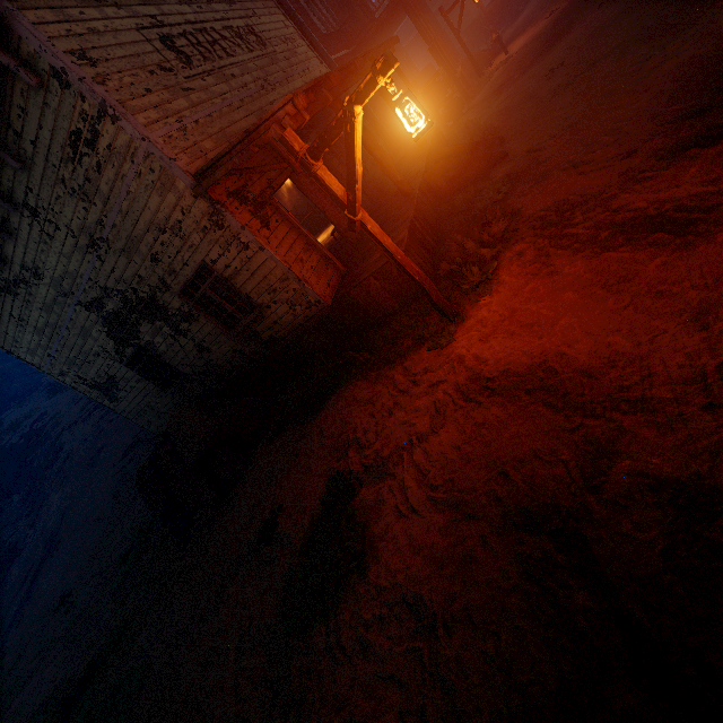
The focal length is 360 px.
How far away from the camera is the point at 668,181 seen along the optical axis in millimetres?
4176

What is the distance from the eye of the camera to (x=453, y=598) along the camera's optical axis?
2953 millimetres

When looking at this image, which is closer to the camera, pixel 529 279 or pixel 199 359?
pixel 529 279

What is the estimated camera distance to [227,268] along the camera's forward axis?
7328 millimetres

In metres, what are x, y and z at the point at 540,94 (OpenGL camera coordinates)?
(4.67, 6.97, -9.43)

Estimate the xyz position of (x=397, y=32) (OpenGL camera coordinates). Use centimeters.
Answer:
(290, 2680, -2942)

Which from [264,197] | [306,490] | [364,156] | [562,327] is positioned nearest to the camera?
[562,327]

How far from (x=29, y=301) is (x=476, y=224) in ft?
36.5

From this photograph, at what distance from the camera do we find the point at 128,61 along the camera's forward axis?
245 inches

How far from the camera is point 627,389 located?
3006 mm

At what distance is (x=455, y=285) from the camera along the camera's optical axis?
591 cm

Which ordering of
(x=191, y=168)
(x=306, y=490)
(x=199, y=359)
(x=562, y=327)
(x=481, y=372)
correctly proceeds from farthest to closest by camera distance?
(x=199, y=359) > (x=191, y=168) > (x=306, y=490) > (x=481, y=372) > (x=562, y=327)

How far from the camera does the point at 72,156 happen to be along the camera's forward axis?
629 centimetres

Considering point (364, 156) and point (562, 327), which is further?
point (364, 156)

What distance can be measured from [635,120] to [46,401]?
126ft

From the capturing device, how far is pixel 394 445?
15.6ft

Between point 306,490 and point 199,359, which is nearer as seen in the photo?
point 306,490

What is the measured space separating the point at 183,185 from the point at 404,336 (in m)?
4.64

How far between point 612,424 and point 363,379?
419 centimetres

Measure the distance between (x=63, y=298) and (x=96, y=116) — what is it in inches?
203

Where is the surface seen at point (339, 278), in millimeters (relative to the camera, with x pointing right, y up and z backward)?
(-492, 1855, -8078)

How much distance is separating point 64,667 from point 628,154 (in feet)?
48.9

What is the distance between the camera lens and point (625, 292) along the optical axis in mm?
3639
